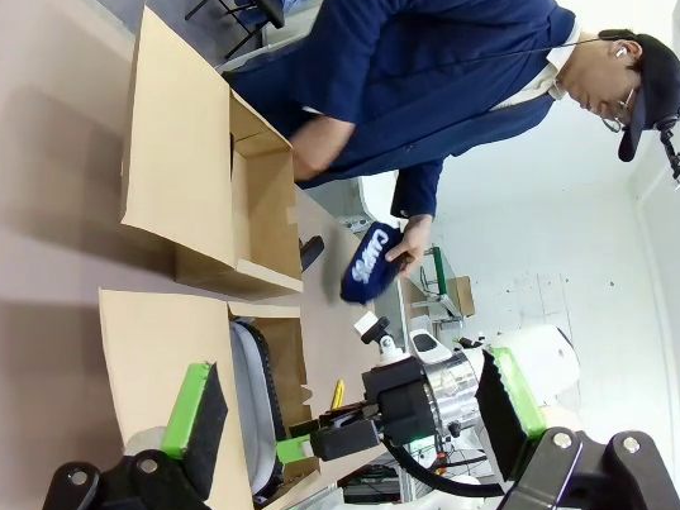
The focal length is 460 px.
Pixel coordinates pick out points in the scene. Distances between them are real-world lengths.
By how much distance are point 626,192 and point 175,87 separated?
3.89 meters

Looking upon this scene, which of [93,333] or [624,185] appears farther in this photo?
[624,185]

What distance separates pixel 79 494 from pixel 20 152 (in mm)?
367

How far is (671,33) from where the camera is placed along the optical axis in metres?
2.23

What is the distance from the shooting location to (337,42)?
26.27 inches

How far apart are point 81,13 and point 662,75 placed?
2.941 ft

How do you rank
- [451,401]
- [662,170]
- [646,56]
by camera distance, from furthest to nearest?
[662,170] > [646,56] > [451,401]

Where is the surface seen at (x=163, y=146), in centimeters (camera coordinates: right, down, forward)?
(-16.0, -9.9, 38.9)

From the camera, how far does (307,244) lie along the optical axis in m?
0.84

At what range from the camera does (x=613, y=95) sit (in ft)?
2.34

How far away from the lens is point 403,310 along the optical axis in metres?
2.14

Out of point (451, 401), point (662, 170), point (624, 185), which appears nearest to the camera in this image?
point (451, 401)

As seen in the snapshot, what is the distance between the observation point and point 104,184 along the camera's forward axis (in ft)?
1.40

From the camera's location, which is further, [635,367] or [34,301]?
[635,367]

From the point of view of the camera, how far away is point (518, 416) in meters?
0.10

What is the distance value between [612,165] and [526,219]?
2.841 feet

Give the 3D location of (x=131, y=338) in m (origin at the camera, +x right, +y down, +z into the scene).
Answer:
(-0.146, 0.059, 0.296)

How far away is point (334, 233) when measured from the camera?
1.10 m

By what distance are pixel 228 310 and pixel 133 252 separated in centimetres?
12.1

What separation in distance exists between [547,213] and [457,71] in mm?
3175

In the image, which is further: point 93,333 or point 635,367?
point 635,367

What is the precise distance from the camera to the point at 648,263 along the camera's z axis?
311.4 centimetres

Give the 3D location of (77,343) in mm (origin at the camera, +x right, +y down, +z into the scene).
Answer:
(-236, 81, 364)
